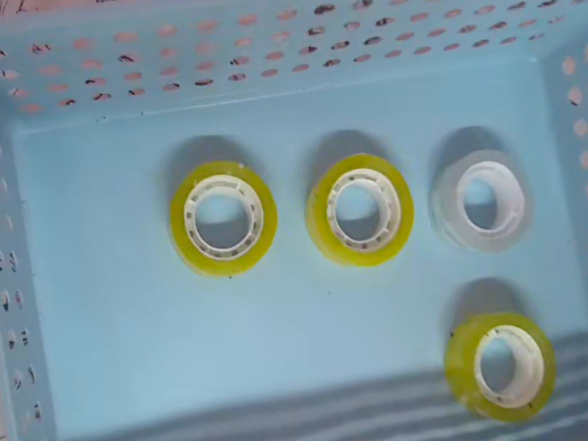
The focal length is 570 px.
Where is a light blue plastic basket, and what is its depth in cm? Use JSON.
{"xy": [174, 380], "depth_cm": 26.4}
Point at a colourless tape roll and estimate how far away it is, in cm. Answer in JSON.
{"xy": [492, 170], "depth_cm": 27.8}
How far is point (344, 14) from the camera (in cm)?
22.1
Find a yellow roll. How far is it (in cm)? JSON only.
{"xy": [515, 404], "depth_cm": 26.7}
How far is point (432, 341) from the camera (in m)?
0.283
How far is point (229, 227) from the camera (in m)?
0.271
